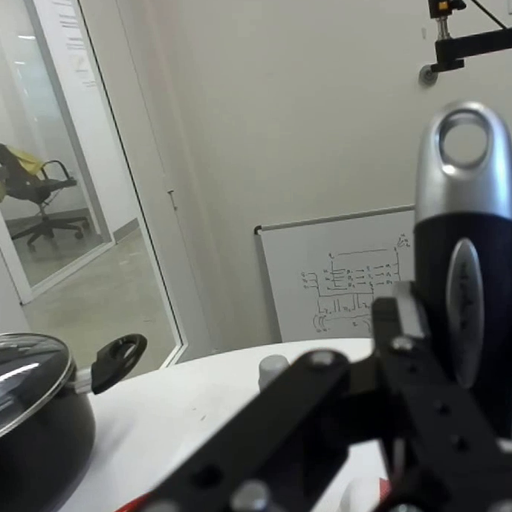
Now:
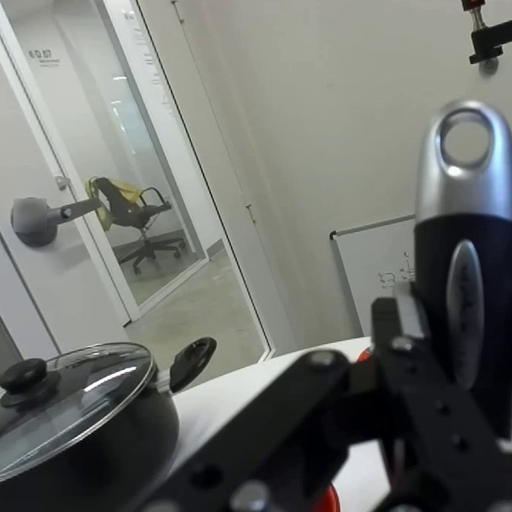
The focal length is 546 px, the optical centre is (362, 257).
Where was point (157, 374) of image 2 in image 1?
[76, 373]
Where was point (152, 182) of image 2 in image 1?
[56, 154]
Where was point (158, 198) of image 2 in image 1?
[62, 172]
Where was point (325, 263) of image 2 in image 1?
[247, 258]
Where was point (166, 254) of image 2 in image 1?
[66, 233]
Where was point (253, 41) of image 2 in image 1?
[189, 18]
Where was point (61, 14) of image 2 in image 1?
out of view
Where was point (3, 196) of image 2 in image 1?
out of view
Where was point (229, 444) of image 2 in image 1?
on the gripper
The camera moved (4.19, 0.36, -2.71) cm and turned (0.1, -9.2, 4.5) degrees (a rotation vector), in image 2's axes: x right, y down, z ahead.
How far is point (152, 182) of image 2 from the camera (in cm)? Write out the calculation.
In image 1: (56, 154)
Lens distortion: small
With the camera's turn undone = (56, 154) rotated by (-0.1, 9.2, -4.5) degrees = (156, 182)
Disparity in x = 156 − 152 = 4 px, too small to triangulate
Depth ≈ 327.4 cm
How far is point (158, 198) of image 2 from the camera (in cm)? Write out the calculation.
In image 1: (62, 172)
Lens distortion: small
With the camera's turn undone = (62, 172) rotated by (-0.1, 9.2, -4.5) degrees = (163, 198)
Disparity in x = 163 − 158 = 5 px, too small to triangulate
Depth ≈ 329.7 cm
